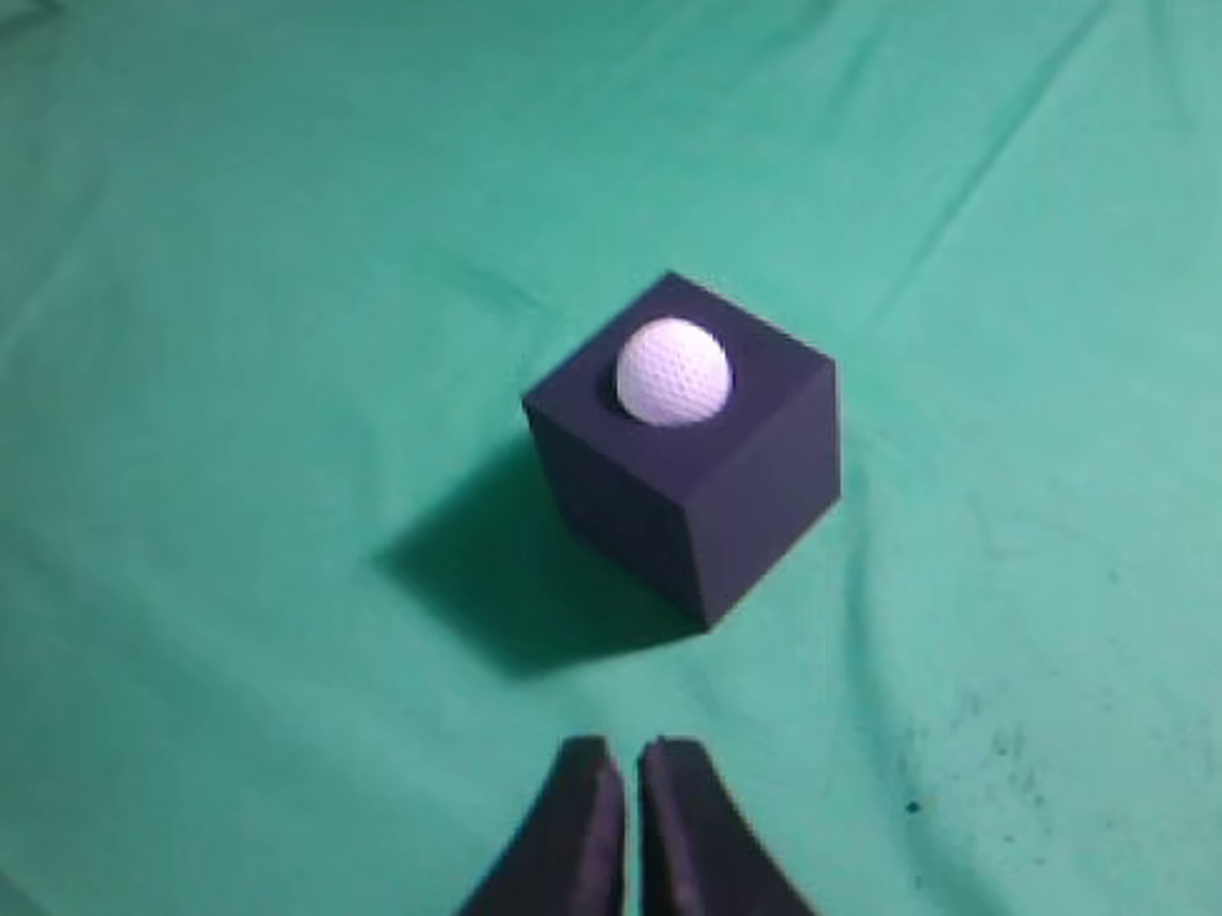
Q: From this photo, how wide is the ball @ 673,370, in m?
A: ~0.039 metres
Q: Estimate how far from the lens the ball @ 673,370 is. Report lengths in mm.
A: ~412 millimetres
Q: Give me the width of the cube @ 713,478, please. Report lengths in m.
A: ~0.109 metres
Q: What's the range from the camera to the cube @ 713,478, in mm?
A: ~400 millimetres
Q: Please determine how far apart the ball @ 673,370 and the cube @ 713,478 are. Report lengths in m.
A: ~0.040 metres
